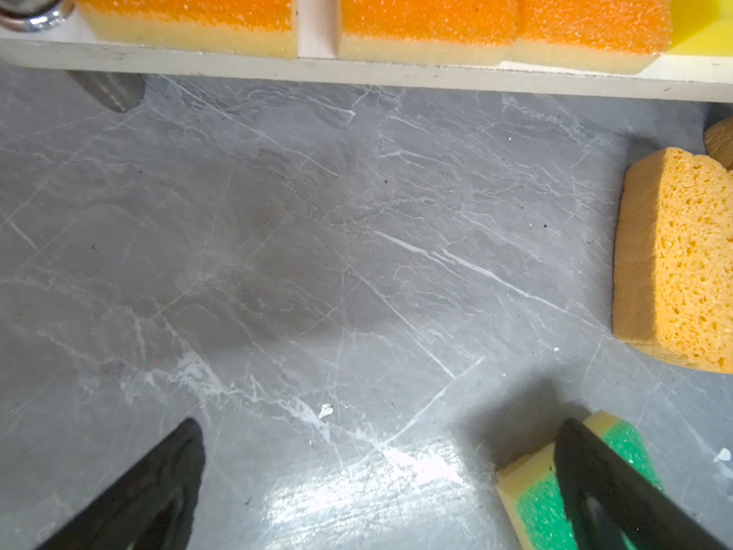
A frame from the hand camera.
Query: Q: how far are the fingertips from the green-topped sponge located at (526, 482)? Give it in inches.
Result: 4.5in
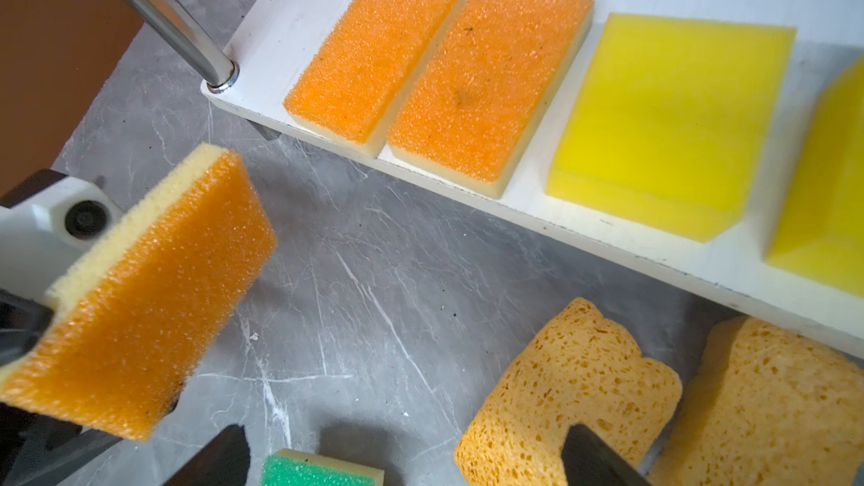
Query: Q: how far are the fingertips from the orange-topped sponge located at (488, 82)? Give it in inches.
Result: 6.4in
